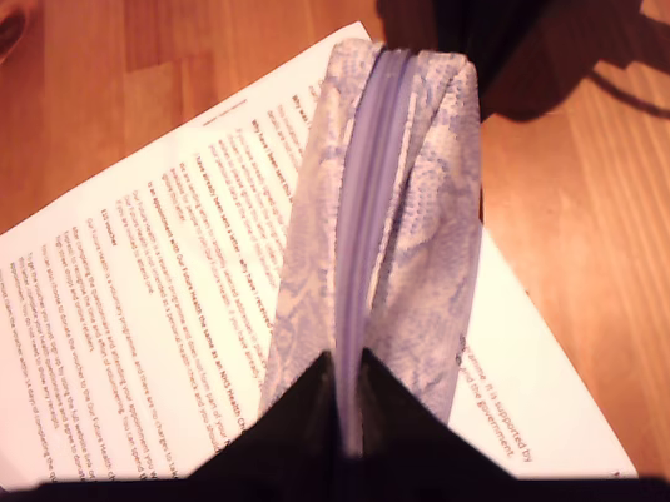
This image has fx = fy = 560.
i need the depth for the point at [207, 142]
Use centimeters. Roughly is fine. Digits only.
25
How far does the camera sit from the point at [562, 319]? Use centimeters. Roughly is fine. Digits only.
19
Work out how far the point at [435, 214] is from the camera's viewpoint. Use centimeters. Roughly is fine. Digits only.
14
depth from camera for the point at [178, 441]
Use centimeters. Roughly is fine. Digits only.
21
Can you measure the point at [192, 430] to the point at [435, 214]? Use centimeters. Roughly is fine. Digits only.
13
i need the depth for the point at [192, 430]
Use centimeters. Roughly is fine. Digits only.
21
What's the distance from my viewpoint to the point at [476, 50]? Use centimeters. Roughly is fine. Digits only.
19
